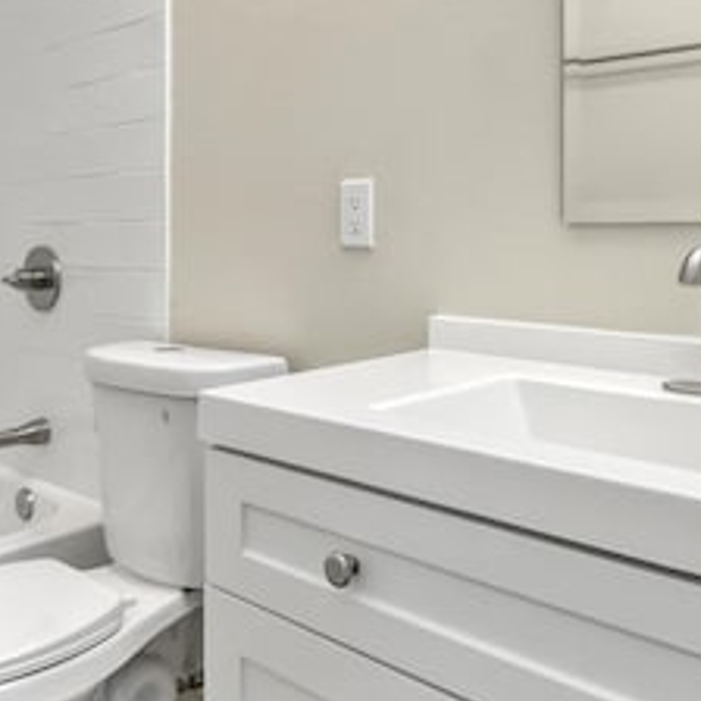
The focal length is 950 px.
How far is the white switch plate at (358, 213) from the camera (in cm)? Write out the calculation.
Edge pixels: (358, 177), (358, 250)
Actual size ≈ 12.0 cm
Size in pixels = 250 − 177 = 73 px
Depth = focal length × actual size / size in pixels = 950 × 12.0 / 73 = 156.2 cm
